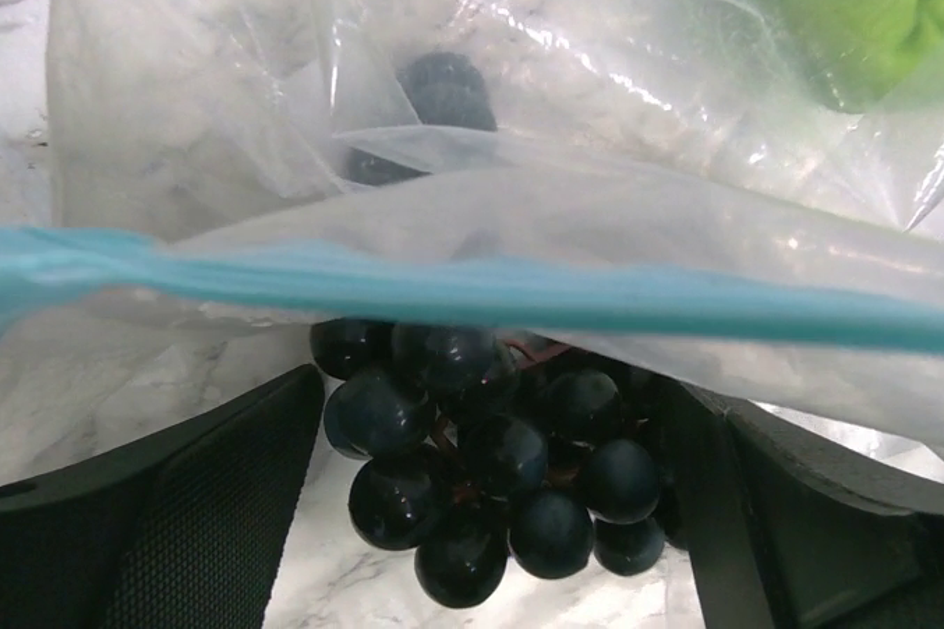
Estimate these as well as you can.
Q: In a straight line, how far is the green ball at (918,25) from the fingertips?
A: 137 millimeters
